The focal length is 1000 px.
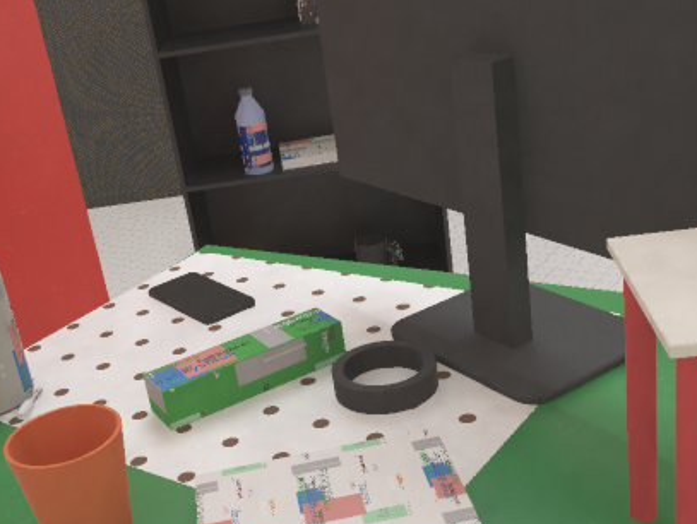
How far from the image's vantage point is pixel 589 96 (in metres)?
0.804

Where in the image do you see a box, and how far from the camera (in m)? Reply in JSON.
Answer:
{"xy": [244, 367], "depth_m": 0.934}

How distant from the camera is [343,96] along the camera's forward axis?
110.0cm

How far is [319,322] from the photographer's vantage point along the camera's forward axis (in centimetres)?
98.4

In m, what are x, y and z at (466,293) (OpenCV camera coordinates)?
(0.126, 0.034, 1.076)

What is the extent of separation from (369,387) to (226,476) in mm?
158

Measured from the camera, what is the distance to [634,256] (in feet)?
2.043

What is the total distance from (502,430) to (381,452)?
110 millimetres

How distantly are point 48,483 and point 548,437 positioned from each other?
0.396m

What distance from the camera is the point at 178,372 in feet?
3.036

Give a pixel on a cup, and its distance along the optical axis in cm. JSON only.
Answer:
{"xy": [76, 488], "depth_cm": 70.3}

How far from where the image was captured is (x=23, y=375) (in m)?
0.990

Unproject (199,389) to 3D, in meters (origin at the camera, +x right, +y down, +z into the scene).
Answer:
(-0.137, 0.117, 0.914)

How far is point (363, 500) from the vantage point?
2.450 feet

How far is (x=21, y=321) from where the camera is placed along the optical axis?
1.396 meters
